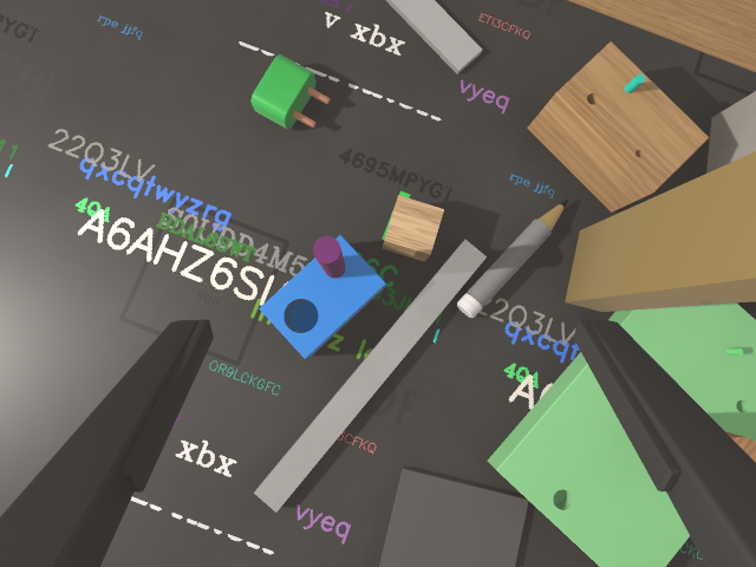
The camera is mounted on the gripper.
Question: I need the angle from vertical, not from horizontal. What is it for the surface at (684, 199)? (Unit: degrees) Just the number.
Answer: 0

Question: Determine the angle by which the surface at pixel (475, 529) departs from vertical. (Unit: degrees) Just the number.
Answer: 90

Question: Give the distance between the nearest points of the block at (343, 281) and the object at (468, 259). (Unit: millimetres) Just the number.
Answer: 20

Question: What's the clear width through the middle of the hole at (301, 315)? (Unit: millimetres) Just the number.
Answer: 20

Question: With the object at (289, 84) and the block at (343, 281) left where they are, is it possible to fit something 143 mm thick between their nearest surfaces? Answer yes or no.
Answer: No

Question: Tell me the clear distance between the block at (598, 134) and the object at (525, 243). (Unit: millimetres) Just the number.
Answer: 20

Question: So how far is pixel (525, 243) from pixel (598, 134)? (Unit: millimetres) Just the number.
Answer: 77

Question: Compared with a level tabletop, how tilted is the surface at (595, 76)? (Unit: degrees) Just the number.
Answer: 0

